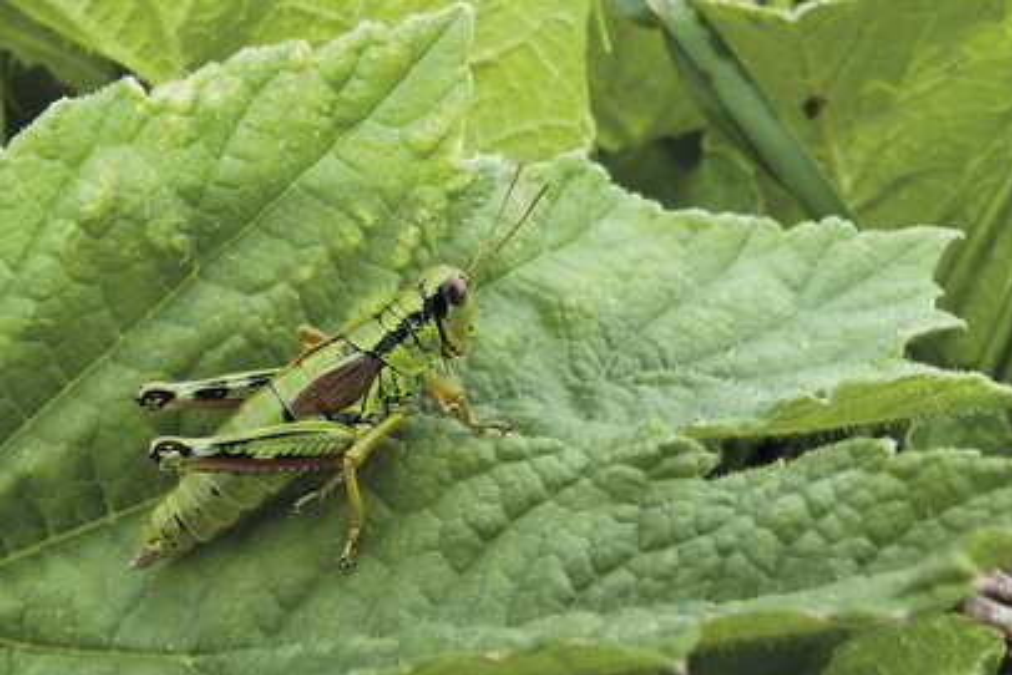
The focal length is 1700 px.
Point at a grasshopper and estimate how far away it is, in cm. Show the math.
Location: (315, 407)
Opposite edges: (130, 561), (544, 193)
Apparent span = √((544 - 130)² + (561 - 193)²) = 554 px
Physical span ≈ 3.7 cm
Distance = focal length · physical span / apparent span = 1700 · 3.7 / 554 = 11.4 cm
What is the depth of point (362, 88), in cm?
10.5
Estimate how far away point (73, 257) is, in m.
0.104
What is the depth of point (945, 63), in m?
0.145
